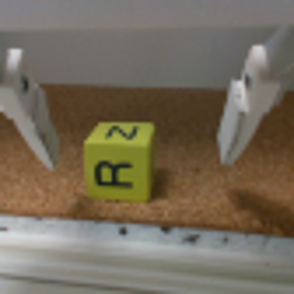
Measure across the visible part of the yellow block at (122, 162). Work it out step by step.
True span ≈ 3.4 cm
Endpoints: (85, 162), (148, 162)
Span in the image = 148 - 85 = 63 px
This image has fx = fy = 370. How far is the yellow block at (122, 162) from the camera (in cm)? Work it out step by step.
Depth = focal length · true span / span in the image = 370 · 3.4 / 63 = 20.0 cm
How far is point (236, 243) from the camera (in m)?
0.181
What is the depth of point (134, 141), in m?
0.191
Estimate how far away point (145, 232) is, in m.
0.187
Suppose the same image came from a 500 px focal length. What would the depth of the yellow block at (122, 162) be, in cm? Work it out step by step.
Depth = focal length · true span / span in the image = 500 · 3.4 / 63 = 27.0 cm
